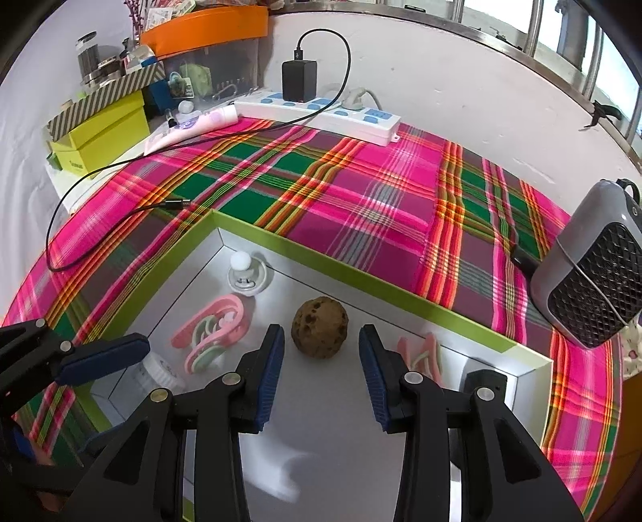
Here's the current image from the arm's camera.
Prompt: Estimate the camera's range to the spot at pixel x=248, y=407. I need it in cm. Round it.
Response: 7 centimetres

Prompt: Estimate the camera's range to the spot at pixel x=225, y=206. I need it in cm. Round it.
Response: 20 centimetres

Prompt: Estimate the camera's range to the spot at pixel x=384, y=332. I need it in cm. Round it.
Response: 14 centimetres

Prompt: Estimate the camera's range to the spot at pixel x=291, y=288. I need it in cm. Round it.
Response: 15 centimetres

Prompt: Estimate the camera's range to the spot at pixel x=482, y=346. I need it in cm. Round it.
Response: 11 centimetres

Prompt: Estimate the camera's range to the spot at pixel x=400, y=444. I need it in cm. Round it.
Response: 10 centimetres

